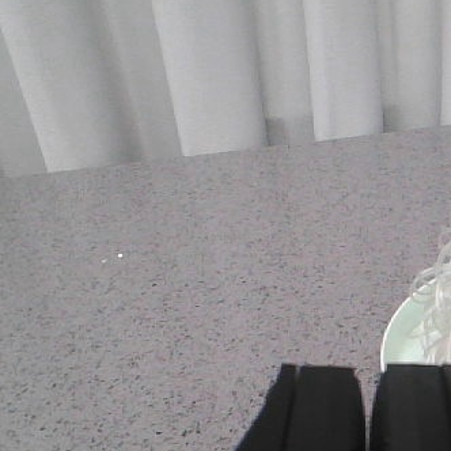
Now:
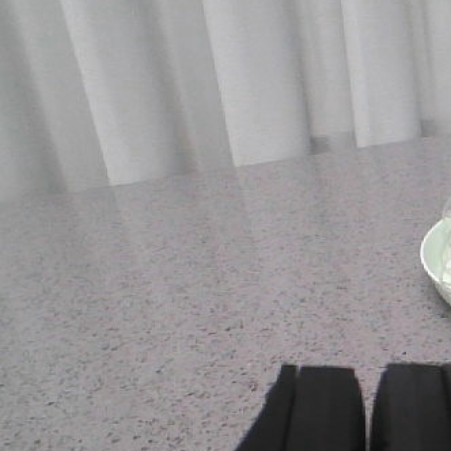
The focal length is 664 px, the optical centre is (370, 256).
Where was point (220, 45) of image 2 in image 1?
[167, 24]
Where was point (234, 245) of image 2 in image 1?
[191, 287]
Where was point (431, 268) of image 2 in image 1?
hidden
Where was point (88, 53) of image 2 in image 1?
[16, 27]
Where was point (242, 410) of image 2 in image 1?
out of view
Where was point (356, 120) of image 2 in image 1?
[315, 109]
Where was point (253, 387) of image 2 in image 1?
out of view
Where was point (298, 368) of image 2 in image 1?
on the gripper
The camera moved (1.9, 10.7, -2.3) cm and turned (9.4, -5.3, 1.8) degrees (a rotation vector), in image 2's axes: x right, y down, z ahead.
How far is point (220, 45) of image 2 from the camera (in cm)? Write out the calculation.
Match in image 1: (167, 24)
Lens distortion: small
Without the rotation = (167, 24) rotated by (-9.4, 5.3, -1.8) degrees = (234, 150)
Shift in y = 150 - 45 = 105 px
Pixels from centre = 150 - 256 = -106 px
Depth = (focal length * move down - pixels from centre * move ahead) / shift = (664 * 10.7 - (-106) * (-2.3)) / 105 = (7104.8 - 243.8) / 105 = 6861 / 105 = 65.3 cm
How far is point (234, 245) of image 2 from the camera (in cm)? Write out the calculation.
Match in image 1: (191, 287)
Lens distortion: small
Without the rotation = (191, 287) rotated by (-9.4, 5.3, -1.8) degrees = (255, 401)
Shift in y = 401 - 245 = 156 px
Pixels from centre = 401 - 256 = 145 px
Depth = (focal length * move down - pixels from centre * move ahead) / shift = (664 * 10.7 - 145 * (-2.3)) / 156 = (7104.8 - (-333.5)) / 156 = 7438.3 / 156 = 47.7 cm
